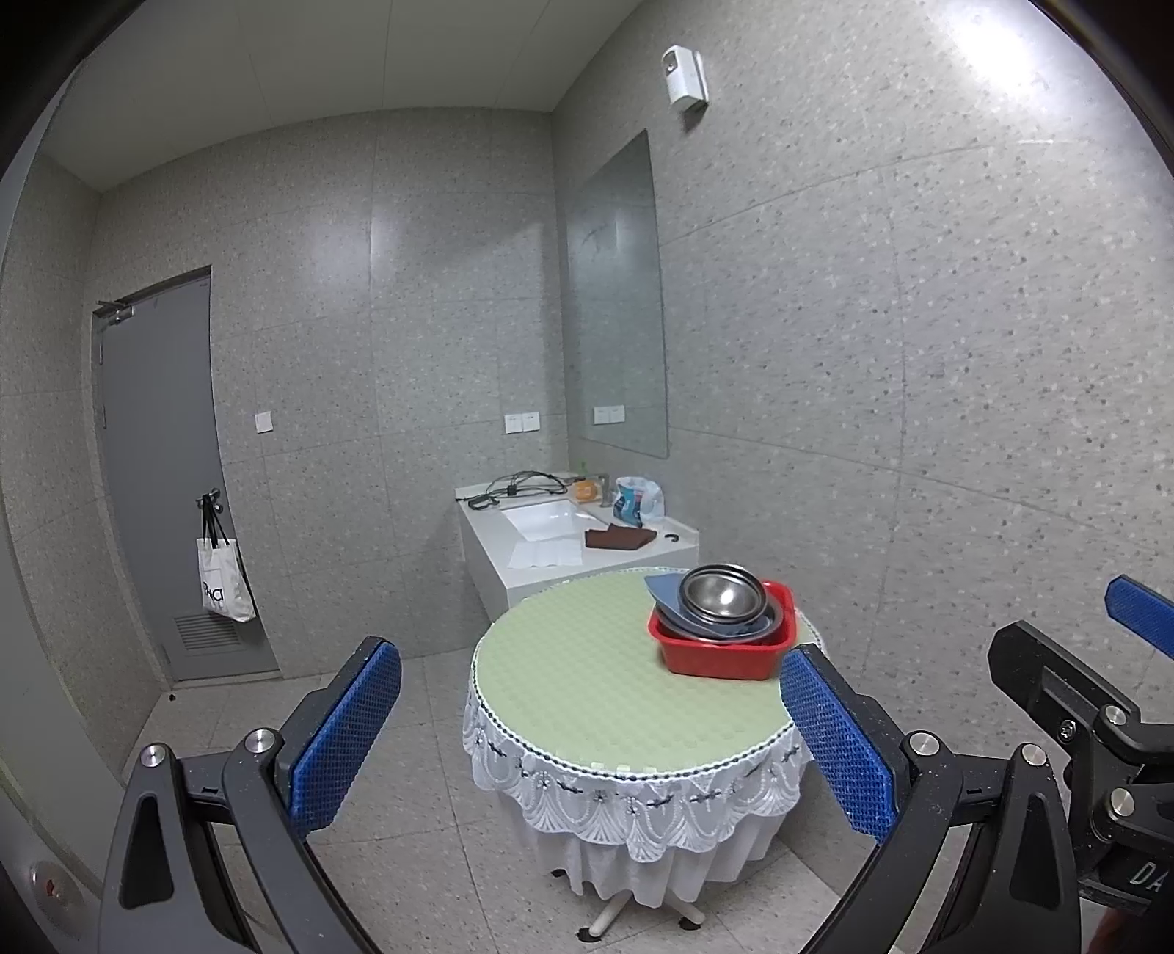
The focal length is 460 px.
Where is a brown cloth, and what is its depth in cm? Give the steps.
Pixel: (617, 541)
Edges: (585, 535), (655, 538)
Size in the image = √((655 − 585)² + (538 − 535)²) = 70 px
True size ≈ 22.2 cm
Distance = focal length × true size / size in the image = 460 × 22.2 / 70 = 145.9 cm
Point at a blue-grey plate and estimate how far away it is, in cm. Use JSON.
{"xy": [662, 586], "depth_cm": 67.6}
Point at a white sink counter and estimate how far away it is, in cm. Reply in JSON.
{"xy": [556, 535], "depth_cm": 150.4}
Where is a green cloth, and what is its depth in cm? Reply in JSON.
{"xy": [587, 684], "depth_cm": 63.6}
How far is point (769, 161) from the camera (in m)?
0.748
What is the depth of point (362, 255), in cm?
162.1
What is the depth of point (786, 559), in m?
1.000
